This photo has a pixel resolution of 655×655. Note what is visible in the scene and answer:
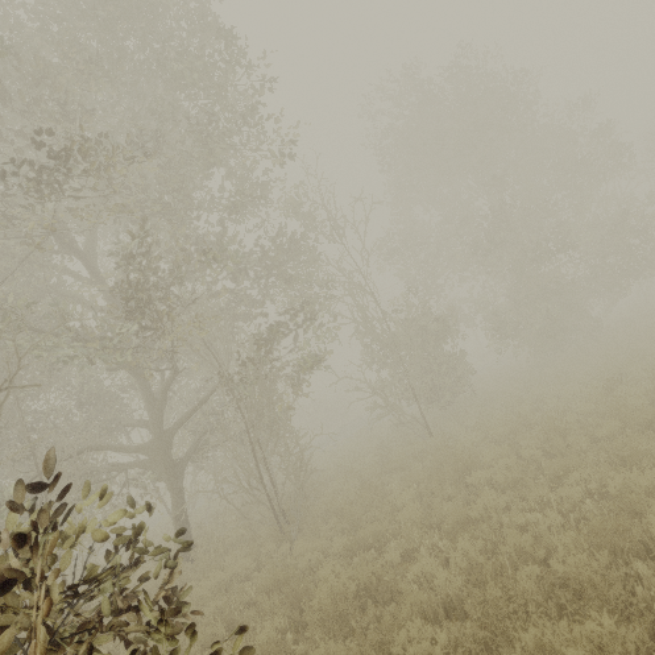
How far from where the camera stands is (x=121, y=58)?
37.3 ft

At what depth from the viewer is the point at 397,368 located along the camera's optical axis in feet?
64.7

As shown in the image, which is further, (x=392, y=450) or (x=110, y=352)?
(x=392, y=450)

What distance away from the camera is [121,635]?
3.14m

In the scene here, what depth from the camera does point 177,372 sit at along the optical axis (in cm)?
1254

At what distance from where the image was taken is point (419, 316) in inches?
729

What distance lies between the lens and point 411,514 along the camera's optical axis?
26.6 ft

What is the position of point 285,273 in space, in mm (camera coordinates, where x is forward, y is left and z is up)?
(14593, 1417, 1916)

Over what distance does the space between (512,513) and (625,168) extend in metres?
24.5

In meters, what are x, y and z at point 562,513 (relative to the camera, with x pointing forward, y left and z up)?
(6.72, -3.73, -2.92)

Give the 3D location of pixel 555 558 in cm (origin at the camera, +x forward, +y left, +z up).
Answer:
(509, -273, -272)

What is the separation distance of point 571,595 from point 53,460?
5.17 meters

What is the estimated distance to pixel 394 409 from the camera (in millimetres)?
14461

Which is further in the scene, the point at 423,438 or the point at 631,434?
the point at 423,438

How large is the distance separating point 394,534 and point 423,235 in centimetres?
2363

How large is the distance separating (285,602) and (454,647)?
3892 millimetres

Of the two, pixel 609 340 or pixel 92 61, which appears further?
pixel 609 340

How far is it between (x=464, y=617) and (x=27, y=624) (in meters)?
5.00

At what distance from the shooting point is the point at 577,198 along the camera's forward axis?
74.2 feet

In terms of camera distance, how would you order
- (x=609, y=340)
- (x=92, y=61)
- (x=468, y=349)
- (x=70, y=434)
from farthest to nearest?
(x=468, y=349) → (x=609, y=340) → (x=70, y=434) → (x=92, y=61)

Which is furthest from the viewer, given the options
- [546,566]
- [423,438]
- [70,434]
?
[70,434]

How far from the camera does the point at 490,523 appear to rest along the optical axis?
255 inches

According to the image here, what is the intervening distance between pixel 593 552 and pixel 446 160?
69.4ft
